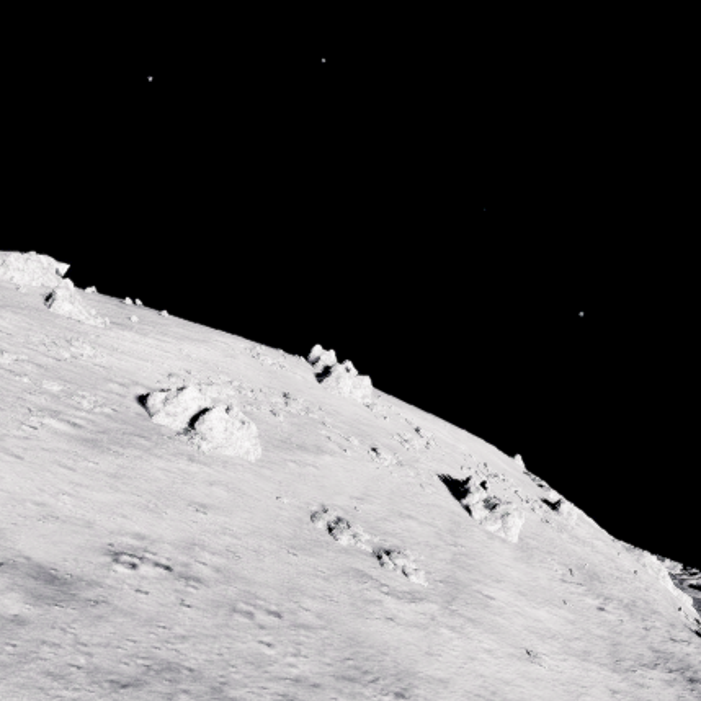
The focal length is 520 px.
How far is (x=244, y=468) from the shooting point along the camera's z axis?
29.2m

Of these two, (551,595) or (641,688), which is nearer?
(641,688)

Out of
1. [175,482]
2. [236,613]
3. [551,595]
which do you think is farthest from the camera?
[551,595]

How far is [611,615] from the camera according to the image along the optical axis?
34.8m

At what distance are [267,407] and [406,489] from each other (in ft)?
41.9

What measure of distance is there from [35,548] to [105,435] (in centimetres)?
1087

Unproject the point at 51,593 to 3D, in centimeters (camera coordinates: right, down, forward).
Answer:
(-800, 660, 1358)

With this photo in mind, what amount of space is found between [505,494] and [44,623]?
5170 centimetres

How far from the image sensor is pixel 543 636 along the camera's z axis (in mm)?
26270

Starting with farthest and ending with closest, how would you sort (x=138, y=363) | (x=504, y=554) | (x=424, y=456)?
(x=424, y=456) > (x=138, y=363) > (x=504, y=554)

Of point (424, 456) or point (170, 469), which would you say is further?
point (424, 456)

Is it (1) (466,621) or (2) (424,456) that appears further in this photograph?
(2) (424,456)

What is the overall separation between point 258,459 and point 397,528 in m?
9.56

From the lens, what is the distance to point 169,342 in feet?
156

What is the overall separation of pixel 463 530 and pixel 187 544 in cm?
2380

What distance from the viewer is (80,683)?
11.1 m

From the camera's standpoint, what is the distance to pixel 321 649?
1652 cm

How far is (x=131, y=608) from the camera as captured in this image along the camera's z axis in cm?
1437

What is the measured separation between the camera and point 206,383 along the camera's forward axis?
41.0 m

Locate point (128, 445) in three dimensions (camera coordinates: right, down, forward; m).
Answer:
(-10.91, 4.84, 25.59)

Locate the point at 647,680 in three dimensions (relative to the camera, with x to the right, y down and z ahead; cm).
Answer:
(1595, 1779, 2610)

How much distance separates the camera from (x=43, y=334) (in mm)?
36785

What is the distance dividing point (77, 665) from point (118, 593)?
10.5 feet
